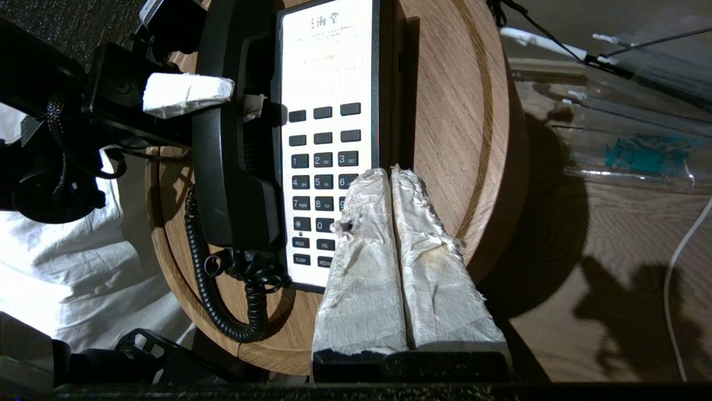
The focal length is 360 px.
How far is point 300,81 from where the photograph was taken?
10.22 inches

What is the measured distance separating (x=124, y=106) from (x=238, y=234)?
11.9 cm

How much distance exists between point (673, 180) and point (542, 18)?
1.143ft

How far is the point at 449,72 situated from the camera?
257 millimetres

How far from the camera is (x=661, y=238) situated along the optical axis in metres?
0.634

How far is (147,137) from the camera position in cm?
27.3

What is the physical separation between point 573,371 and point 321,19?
0.795 meters

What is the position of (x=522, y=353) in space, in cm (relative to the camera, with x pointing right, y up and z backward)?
(35.0, -32.7, -76.2)

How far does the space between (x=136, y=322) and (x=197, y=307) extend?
0.386m

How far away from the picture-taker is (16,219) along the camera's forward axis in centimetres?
48.8

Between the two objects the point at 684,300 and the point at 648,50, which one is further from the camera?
the point at 684,300

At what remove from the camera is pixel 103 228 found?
0.561m

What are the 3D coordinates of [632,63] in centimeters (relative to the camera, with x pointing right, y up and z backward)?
(37.3, 18.9, -48.3)

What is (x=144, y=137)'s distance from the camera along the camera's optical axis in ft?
0.887

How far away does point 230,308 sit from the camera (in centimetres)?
34.8

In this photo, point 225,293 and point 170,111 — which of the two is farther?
point 225,293

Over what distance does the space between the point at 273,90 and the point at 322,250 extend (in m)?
0.127

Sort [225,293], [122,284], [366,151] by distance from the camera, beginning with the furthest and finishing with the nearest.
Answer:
1. [122,284]
2. [225,293]
3. [366,151]

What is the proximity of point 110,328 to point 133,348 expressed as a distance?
3.14 inches

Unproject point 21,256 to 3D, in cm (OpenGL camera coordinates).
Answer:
(-48.6, -7.9, -50.7)

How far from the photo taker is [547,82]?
715mm

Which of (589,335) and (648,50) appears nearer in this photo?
(648,50)

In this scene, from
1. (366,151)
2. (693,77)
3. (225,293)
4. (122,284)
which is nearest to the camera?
(366,151)
